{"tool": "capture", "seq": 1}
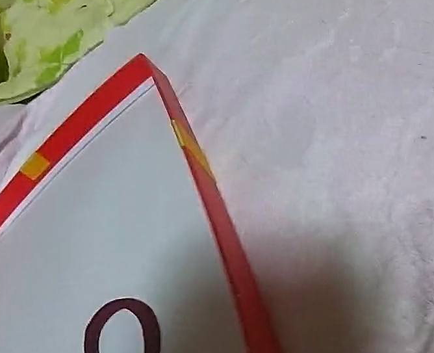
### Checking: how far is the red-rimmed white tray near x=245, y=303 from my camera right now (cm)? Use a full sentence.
The depth at the red-rimmed white tray near x=245, y=303 is 14.5 cm.

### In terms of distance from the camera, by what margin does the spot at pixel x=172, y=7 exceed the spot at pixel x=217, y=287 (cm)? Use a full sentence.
The difference in camera distance, the spot at pixel x=172, y=7 minus the spot at pixel x=217, y=287, is 27.5 cm.

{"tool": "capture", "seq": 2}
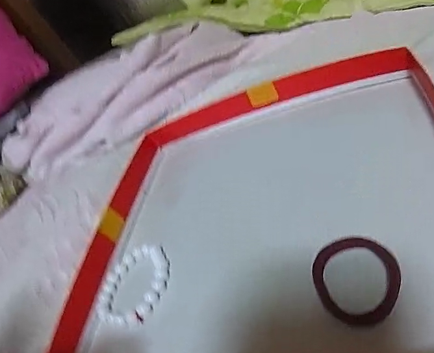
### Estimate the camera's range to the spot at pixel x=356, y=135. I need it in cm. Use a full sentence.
In camera coordinates, the spot at pixel x=356, y=135 has a depth of 28.4 cm.

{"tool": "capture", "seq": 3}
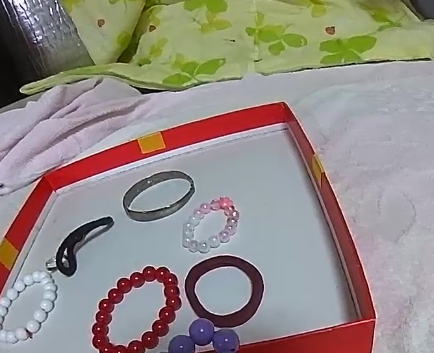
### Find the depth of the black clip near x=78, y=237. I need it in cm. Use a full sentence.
The estimated depth of the black clip near x=78, y=237 from the camera is 30.8 cm.

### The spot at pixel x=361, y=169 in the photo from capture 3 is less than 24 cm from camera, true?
no

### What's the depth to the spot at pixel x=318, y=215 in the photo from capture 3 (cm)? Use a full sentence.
Relative to the camera, the spot at pixel x=318, y=215 in the photo from capture 3 sits at a depth of 26.9 cm.

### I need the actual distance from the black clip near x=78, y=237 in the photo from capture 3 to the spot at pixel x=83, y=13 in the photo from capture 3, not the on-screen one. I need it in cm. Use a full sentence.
The black clip near x=78, y=237 in the photo from capture 3 and the spot at pixel x=83, y=13 in the photo from capture 3 sit about 73.2 cm from each other.

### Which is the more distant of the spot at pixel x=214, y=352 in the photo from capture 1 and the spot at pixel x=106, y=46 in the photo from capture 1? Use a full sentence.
From the camera's viewpoint, the farther of the spot at pixel x=214, y=352 in the photo from capture 1 and the spot at pixel x=106, y=46 in the photo from capture 1 is the spot at pixel x=106, y=46 in the photo from capture 1.

